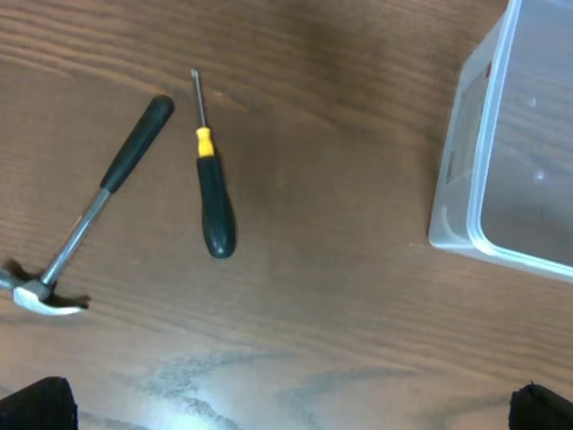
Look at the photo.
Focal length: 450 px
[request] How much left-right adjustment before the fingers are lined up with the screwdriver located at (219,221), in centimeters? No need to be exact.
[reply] Left 6 centimeters.
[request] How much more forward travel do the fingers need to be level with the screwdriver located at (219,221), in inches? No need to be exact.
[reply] Approx. 9 inches.
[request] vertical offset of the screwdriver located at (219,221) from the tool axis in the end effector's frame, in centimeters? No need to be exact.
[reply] Down 6 centimeters.
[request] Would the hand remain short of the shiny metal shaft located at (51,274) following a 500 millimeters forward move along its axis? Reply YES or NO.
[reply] NO.
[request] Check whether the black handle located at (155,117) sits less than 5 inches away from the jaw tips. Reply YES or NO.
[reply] NO.
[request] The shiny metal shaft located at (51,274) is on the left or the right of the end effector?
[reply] Left.
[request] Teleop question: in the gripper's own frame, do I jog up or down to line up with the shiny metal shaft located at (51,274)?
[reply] Down.
